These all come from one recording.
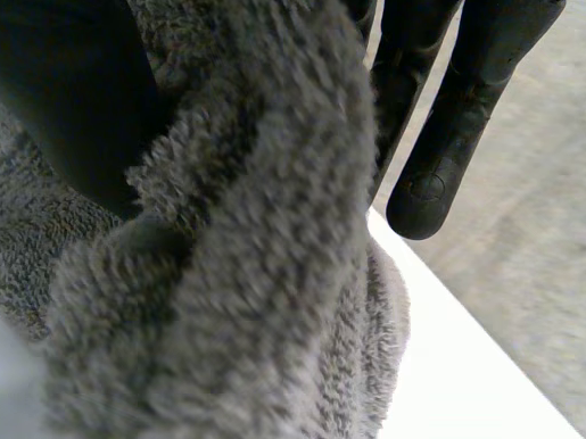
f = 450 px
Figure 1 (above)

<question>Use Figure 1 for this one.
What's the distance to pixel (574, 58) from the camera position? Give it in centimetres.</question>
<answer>About 57.0 cm</answer>
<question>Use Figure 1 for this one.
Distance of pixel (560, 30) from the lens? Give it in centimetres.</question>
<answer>About 58.3 cm</answer>
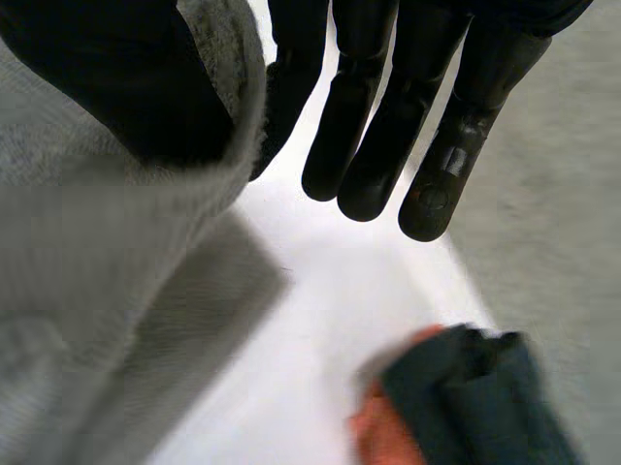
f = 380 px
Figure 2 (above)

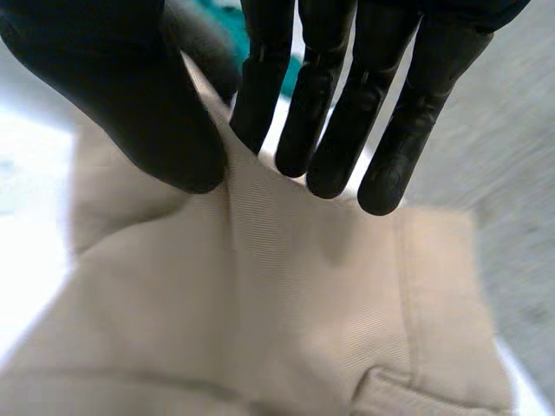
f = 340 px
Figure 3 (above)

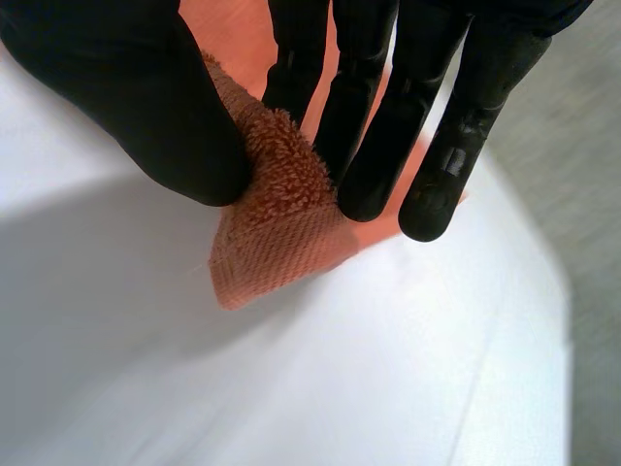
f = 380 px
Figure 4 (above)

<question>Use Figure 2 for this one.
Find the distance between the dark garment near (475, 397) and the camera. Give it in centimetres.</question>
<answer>About 24.6 cm</answer>
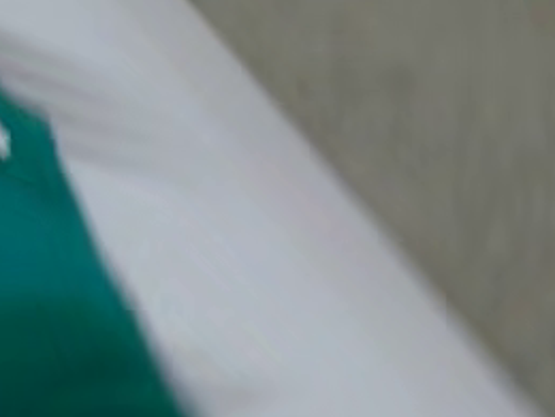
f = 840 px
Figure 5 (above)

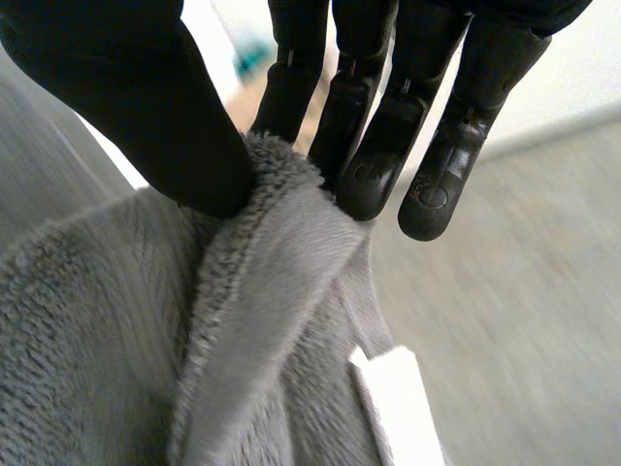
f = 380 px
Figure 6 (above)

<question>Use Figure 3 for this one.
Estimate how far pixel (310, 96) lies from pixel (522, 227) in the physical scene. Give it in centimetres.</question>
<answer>About 60.5 cm</answer>
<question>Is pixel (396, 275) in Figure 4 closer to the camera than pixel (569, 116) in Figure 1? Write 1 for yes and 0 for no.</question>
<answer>1</answer>
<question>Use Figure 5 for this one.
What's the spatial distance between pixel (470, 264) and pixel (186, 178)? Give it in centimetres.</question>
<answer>About 26.7 cm</answer>
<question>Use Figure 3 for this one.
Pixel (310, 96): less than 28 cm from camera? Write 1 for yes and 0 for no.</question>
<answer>1</answer>
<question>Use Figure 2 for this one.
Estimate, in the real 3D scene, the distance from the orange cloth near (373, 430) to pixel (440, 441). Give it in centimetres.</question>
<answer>About 5.4 cm</answer>
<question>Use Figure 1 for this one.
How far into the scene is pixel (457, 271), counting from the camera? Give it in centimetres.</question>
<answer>About 60.9 cm</answer>
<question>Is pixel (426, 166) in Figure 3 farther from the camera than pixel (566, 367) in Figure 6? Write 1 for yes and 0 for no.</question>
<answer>1</answer>
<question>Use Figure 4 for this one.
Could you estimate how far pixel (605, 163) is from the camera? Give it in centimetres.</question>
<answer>About 51.6 cm</answer>
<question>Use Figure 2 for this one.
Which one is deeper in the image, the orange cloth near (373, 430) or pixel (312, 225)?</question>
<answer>Pixel (312, 225)</answer>
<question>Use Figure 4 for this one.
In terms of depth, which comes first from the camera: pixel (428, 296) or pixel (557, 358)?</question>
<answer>Pixel (428, 296)</answer>
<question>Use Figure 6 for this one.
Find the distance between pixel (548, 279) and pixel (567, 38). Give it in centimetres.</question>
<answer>About 44.8 cm</answer>
